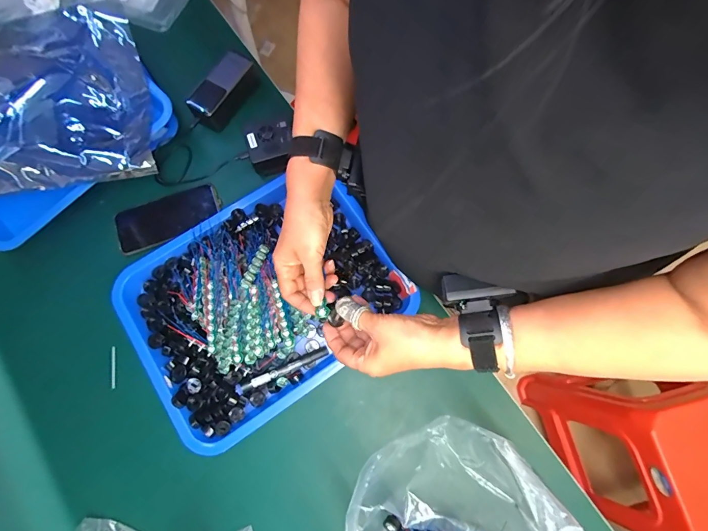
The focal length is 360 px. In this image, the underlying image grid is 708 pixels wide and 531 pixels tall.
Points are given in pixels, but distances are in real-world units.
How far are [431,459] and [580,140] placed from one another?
0.431 metres

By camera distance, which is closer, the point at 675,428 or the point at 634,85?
the point at 634,85

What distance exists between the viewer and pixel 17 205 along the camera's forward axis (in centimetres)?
50.8

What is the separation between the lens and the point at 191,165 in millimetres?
617

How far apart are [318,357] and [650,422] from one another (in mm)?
759

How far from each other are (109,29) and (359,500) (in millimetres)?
728

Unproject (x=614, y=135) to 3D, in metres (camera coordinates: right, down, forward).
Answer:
(0.116, -0.058, 0.158)

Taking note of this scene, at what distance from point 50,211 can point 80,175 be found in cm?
6.7

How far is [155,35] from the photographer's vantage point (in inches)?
25.69

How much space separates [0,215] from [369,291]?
53.7cm

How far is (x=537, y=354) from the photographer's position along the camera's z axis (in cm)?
29.8

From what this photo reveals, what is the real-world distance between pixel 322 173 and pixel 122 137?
359 millimetres

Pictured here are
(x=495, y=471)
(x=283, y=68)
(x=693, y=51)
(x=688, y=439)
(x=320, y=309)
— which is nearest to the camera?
(x=693, y=51)

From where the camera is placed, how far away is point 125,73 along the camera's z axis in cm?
54.1

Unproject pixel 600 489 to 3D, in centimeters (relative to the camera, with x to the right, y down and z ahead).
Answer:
(77.3, 70.5, 113.1)

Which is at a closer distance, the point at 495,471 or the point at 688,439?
the point at 495,471

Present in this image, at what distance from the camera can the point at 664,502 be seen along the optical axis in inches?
30.54

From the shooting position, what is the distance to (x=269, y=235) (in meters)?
0.554

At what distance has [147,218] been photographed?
586mm

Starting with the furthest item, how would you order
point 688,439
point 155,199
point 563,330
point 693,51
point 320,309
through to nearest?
point 688,439 > point 155,199 > point 320,309 > point 563,330 > point 693,51

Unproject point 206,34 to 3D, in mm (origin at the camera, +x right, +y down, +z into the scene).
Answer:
(-310, -484, 744)

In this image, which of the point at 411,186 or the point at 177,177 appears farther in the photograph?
the point at 177,177

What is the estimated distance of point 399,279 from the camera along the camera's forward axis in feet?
1.776
